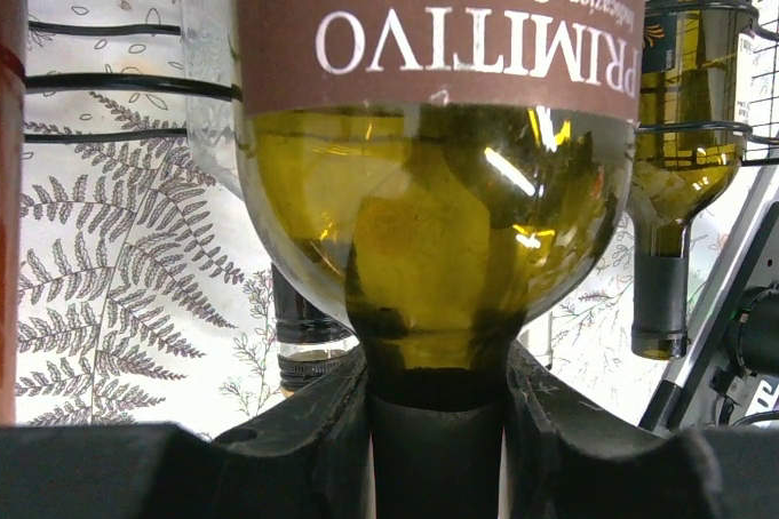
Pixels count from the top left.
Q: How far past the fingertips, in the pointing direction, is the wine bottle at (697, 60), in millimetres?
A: 143 millimetres
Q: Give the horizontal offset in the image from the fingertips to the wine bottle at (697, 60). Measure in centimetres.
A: right: 11.6 centimetres
